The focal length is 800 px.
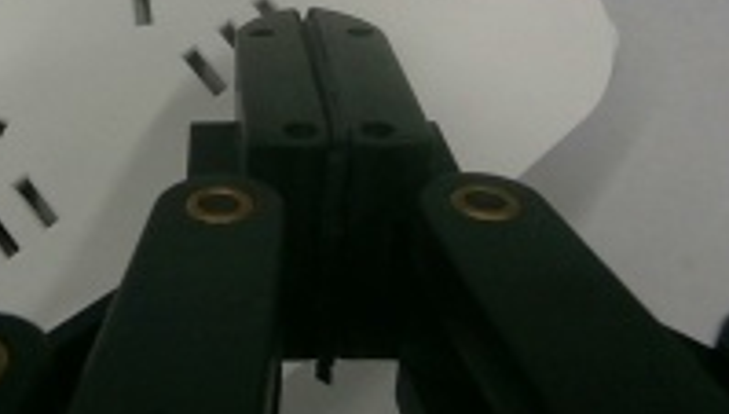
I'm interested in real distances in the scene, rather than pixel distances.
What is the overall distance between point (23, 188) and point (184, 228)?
0.046m

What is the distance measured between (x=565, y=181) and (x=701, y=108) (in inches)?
1.13

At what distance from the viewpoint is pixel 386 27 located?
0.112 metres

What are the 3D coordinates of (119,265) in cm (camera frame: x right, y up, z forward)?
(-3.3, -0.8, 10.3)

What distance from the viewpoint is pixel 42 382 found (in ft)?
0.193

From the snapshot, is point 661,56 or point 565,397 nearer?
point 565,397

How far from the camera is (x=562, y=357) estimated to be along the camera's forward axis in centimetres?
5.8

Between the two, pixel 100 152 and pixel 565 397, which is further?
pixel 100 152

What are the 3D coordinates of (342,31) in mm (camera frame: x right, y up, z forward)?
(-3, 22, 100)

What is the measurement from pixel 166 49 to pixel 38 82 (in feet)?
0.061

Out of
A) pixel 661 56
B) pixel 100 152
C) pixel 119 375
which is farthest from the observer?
pixel 661 56

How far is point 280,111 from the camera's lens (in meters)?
0.083

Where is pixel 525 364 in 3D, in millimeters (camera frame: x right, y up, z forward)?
(11, -10, 58)

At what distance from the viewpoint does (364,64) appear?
93 millimetres

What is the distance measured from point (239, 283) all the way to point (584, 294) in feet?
0.087

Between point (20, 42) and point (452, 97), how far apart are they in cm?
6.1

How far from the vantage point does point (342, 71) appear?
9.1 cm

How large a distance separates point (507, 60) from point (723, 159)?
0.185 ft

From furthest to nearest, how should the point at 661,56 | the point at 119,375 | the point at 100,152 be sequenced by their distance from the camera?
the point at 661,56, the point at 100,152, the point at 119,375

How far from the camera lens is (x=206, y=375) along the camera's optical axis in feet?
0.183

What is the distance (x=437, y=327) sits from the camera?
7.4 centimetres

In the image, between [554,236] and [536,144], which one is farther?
[536,144]

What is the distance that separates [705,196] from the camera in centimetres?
14.8
